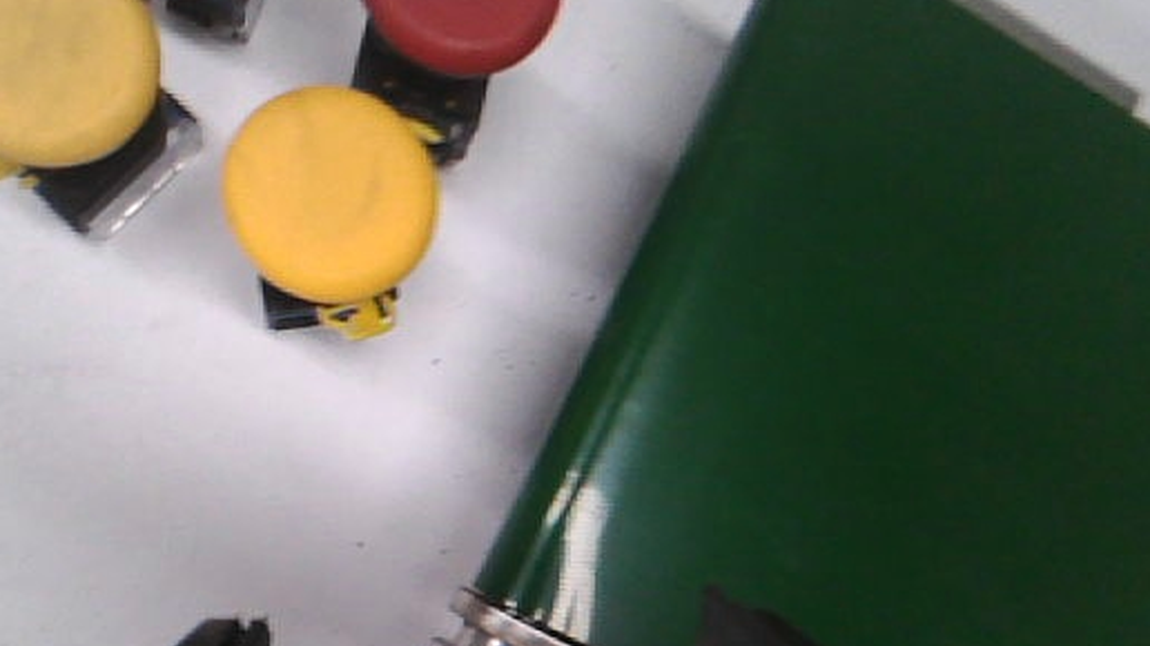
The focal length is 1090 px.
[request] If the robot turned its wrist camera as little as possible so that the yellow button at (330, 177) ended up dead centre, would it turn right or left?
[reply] left
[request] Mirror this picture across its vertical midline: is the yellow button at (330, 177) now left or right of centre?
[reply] right
